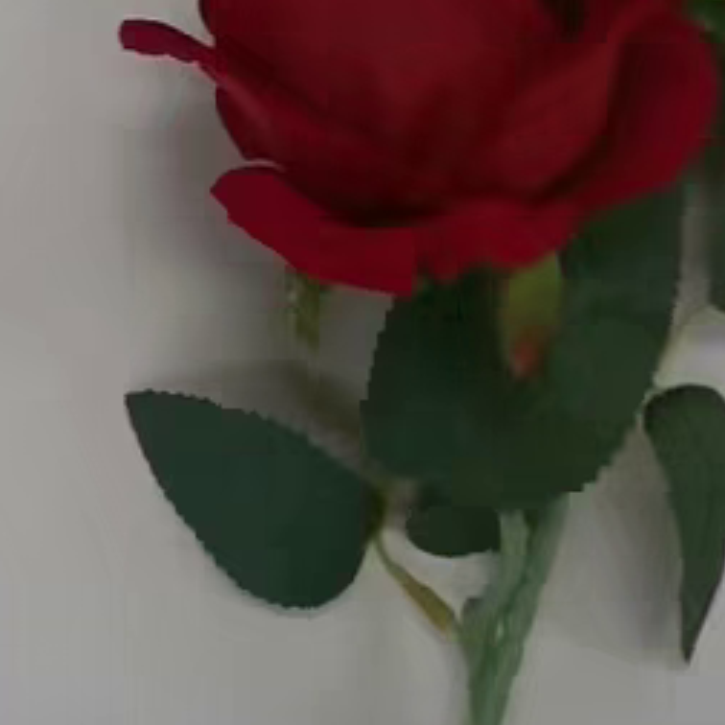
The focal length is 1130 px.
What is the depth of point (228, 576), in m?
0.220
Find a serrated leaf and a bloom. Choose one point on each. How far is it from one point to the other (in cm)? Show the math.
Serrated leaf: pixel (274, 513), depth ≈ 21.4 cm
Bloom: pixel (435, 53), depth ≈ 15.1 cm
Offset across the image ≈ 8.1 cm
Depth offset = 21.4 - 15.1 = 6.3 cm
Distance = sqrt(offset across the image^2 + depth offset^2) = sqrt(8.1^2 + 6.3^2) = 10.3 cm
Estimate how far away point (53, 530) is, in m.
0.215
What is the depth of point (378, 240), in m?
0.159
